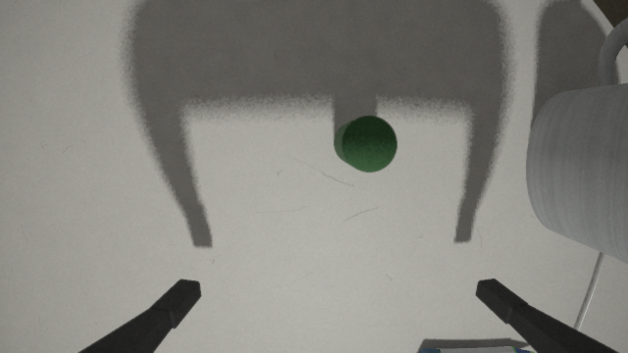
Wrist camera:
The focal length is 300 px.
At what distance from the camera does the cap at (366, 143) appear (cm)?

8.9 cm.

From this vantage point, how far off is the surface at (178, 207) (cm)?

12.1 cm.

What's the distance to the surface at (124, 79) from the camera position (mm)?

113 mm.

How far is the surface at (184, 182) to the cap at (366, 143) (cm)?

7.9 cm.

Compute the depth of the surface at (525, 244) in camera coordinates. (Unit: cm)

12.7 cm.

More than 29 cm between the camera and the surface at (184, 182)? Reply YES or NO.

NO.

